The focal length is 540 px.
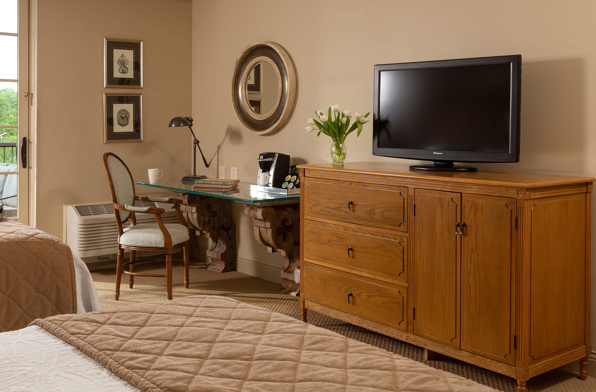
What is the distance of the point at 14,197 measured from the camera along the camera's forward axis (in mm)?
4340

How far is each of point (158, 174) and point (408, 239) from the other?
8.39ft

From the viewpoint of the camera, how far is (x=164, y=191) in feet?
16.4

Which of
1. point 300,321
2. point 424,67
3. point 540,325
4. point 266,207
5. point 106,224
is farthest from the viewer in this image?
point 106,224

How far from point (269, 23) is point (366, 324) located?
2455mm

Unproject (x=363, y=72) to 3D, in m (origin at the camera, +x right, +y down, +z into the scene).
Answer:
(0.42, -0.79, 3.48)

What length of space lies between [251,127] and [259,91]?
0.30 metres

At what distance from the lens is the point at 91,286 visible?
274 centimetres

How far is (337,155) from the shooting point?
330 cm

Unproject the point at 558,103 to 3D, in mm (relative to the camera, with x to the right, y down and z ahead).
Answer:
(1252, -447, 2598)

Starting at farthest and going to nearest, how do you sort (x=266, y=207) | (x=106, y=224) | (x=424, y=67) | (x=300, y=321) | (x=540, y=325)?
1. (x=106, y=224)
2. (x=266, y=207)
3. (x=424, y=67)
4. (x=540, y=325)
5. (x=300, y=321)

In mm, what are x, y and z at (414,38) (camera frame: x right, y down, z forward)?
(687, -927, 3178)

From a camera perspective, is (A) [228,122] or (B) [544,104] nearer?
(B) [544,104]

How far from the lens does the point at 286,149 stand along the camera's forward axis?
4.11 metres

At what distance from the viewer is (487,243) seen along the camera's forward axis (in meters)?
2.36

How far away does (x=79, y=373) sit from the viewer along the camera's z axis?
1.21 metres

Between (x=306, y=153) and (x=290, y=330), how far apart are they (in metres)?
2.57

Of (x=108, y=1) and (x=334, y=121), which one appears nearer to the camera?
(x=334, y=121)

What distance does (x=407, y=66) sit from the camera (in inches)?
115

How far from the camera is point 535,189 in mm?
2238

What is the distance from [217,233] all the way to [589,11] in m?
3.09

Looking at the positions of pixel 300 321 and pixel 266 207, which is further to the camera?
pixel 266 207

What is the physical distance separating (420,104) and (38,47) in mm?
3103
